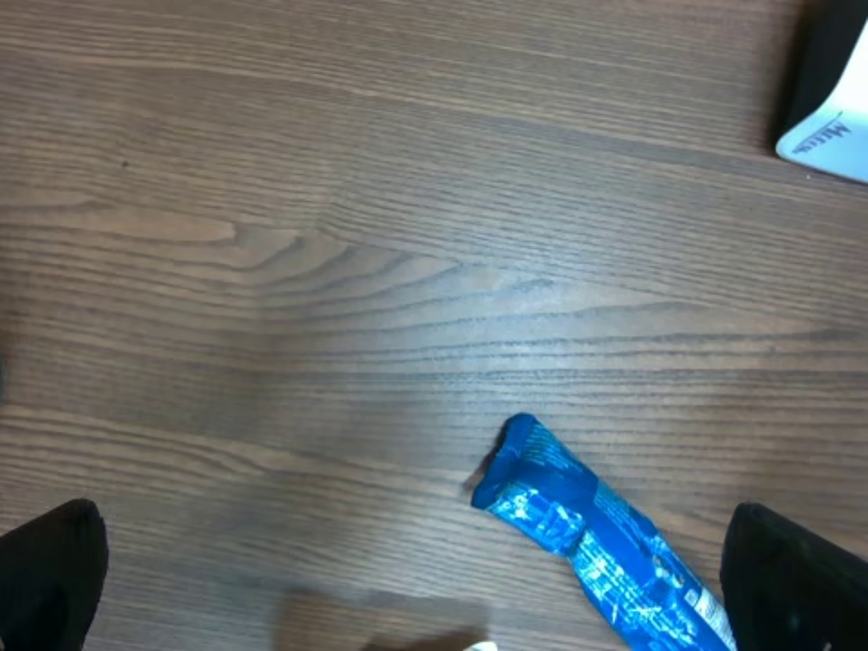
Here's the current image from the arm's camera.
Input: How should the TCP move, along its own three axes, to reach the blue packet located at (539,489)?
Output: 69 millimeters to the right, 139 millimeters down, 169 millimeters forward
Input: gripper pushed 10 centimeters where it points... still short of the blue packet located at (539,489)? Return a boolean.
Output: True
